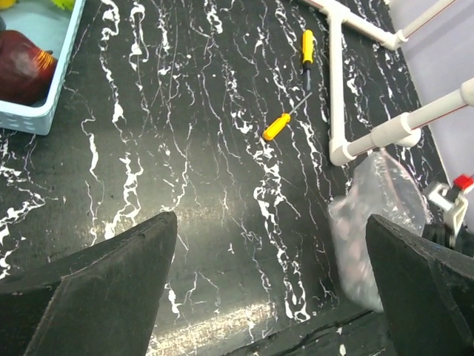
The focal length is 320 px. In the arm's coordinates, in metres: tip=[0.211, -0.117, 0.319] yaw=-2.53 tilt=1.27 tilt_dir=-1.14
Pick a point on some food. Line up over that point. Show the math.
Food: pixel (13, 68)
Spot straight below the gripper: (147, 266)
Error right in the image ≈ -0.169 m
Error up in the image ≈ 0.187 m
Image right, in the arm's axes = (cos(yaw), sin(yaw)) = (cos(-2.53), sin(-2.53)) = (-0.819, -0.574)
Image up, in the arm's axes = (-sin(yaw), cos(yaw)) = (0.574, -0.819)
Move = error right * image right + error up * image up = -0.169 * (-0.819, -0.574) + 0.187 * (0.574, -0.819) = (0.246, -0.056) m
New position = tip + move = (0.211, -0.117) + (0.246, -0.056) = (0.457, -0.173) m
Length of the move = sqrt(0.246^2 + (-0.056)^2) = 0.252 m
Lined up already (within 0.02 m)? 0.252 >= 0.02, so no
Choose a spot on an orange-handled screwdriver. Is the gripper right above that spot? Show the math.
Orange-handled screwdriver: pixel (281, 122)
Spot straight below the gripper: (147, 266)
Error right in the image ≈ 0.186 m
Error up in the image ≈ 0.249 m
Image right, in the arm's axes = (cos(yaw), sin(yaw)) = (cos(-2.53), sin(-2.53)) = (-0.819, -0.574)
Image up, in the arm's axes = (-sin(yaw), cos(yaw)) = (0.574, -0.819)
Move = error right * image right + error up * image up = 0.186 * (-0.819, -0.574) + 0.249 * (0.574, -0.819) = (-0.009, -0.311) m
New position = tip + move = (0.211, -0.117) + (-0.009, -0.311) = (0.202, -0.428) m
Length of the move = sqrt((-0.009)^2 + (-0.311)^2) = 0.311 m
Lined up (within 0.02 m)? 0.311 >= 0.02, so no
